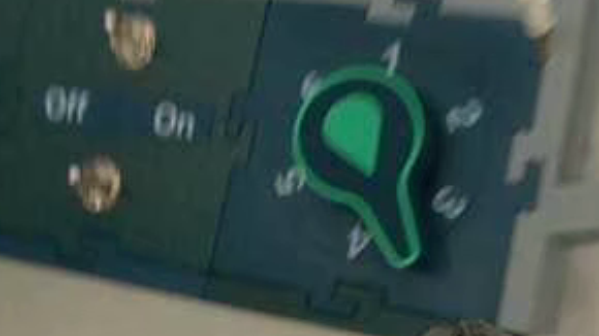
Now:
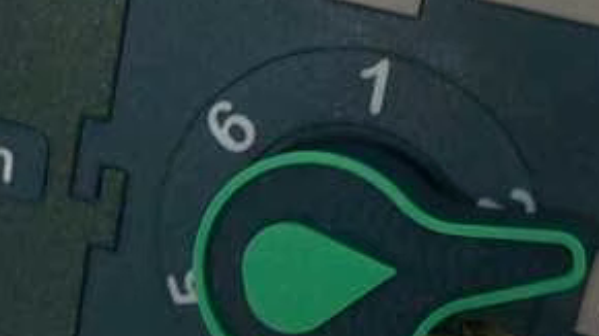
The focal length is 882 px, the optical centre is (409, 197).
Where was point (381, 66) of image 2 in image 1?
[394, 48]
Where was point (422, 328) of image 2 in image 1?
[412, 157]
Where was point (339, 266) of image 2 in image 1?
[367, 125]
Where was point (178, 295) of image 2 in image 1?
[281, 189]
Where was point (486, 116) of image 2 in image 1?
[449, 68]
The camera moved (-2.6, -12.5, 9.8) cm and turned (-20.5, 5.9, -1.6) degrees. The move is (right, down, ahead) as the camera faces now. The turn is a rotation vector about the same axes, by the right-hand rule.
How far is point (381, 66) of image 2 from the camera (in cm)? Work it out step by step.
In image 1: (394, 48)
Lens distortion: small
With the camera's turn undone = (394, 48) rotated by (20.5, -5.9, 1.6) degrees = (303, -319)
Disparity in y = -319 - 66 = -385 px
Pixels from centre = -319 - 197 = -516 px
Depth = (focal length × move down - pixels from centre × move ahead) / disparity = (882 × (-12.5) - (-516) × 9.8) / (-385) = (-11025 - (-5056.8)) / (-385) = -5968.2 / (-385) = 15.5 cm
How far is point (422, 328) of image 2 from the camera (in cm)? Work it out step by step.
In image 1: (412, 157)
Lens distortion: small
With the camera's turn undone = (412, 157) rotated by (20.5, -5.9, 1.6) degrees = (322, -182)
Disparity in y = -182 - 328 = -510 px
Pixels from centre = -182 - 197 = -379 px
Depth = (focal length × move down - pixels from centre × move ahead) / disparity = (882 × (-12.5) - (-379) × 9.8) / (-510) = (-11025 - (-3714.2)) / (-510) = -7310.8 / (-510) = 14.3 cm
